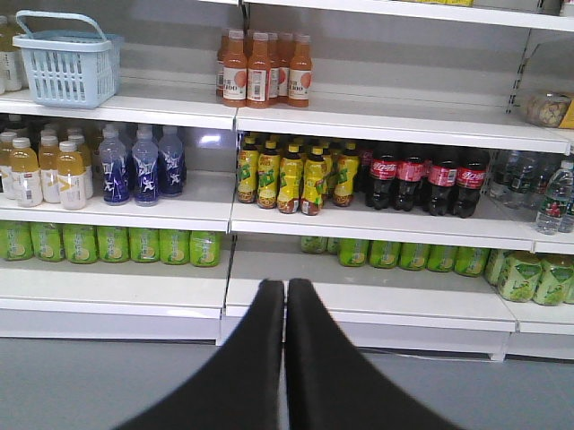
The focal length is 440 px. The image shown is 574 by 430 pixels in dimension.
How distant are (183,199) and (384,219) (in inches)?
23.99

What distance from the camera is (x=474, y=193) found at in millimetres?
1359

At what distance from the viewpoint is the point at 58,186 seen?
1.223 metres

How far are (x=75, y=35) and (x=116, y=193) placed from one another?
444 mm

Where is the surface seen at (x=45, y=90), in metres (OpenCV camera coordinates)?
(-0.560, -0.259, 1.046)

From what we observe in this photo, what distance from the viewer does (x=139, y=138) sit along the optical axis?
122.3 cm

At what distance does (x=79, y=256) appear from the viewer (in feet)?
4.644

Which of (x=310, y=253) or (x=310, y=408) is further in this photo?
(x=310, y=253)

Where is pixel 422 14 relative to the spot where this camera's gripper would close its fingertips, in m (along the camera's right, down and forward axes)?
(0.317, -0.462, 0.916)

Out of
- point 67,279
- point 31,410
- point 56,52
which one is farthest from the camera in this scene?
point 67,279

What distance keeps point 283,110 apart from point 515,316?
94.3 cm

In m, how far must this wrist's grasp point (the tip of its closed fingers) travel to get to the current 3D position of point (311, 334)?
0.034

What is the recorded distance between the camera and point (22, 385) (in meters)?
1.169

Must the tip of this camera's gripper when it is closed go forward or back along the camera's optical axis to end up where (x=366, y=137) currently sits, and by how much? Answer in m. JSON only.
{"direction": "forward", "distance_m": 1.038}

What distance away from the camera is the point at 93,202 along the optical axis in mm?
1272

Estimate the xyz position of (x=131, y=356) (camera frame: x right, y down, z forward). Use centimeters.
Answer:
(-44.7, 45.1, 129.8)

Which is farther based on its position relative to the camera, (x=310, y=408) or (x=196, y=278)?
(x=196, y=278)

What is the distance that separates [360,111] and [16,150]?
93.6 cm

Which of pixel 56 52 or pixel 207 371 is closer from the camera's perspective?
pixel 207 371

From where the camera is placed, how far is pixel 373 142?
1.382 meters

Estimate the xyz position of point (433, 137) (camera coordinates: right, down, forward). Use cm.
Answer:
(38.4, -16.6, 116.2)

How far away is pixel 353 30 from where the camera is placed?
4.514 ft

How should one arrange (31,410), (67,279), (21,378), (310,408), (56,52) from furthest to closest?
(67,279), (21,378), (31,410), (56,52), (310,408)

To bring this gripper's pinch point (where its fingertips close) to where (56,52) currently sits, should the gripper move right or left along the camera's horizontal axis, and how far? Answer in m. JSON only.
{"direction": "left", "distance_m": 0.514}

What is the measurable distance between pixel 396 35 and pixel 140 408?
1.288 meters

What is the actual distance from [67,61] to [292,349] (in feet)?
3.611

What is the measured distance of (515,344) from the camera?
1.396 metres
